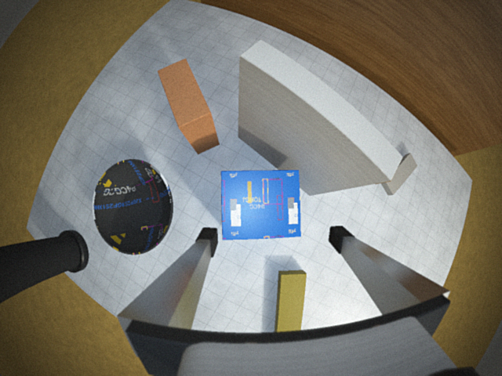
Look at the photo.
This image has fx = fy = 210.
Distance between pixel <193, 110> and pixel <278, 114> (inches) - 4.1 inches
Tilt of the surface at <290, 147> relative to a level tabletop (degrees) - 90 deg
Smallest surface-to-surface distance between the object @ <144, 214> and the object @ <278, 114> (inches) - 5.4 inches
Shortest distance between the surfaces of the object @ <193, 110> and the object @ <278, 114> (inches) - 1.4 inches
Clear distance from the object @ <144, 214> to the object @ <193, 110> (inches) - 2.4 inches
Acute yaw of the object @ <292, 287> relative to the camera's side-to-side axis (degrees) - 88 deg
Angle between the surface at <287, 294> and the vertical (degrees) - 90 deg
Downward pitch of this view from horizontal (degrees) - 84 deg
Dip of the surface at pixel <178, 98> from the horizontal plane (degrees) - 0 deg
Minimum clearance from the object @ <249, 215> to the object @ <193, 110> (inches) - 2.5 inches
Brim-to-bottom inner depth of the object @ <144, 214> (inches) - 2.0 inches
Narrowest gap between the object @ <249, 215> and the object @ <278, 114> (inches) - 0.3 inches
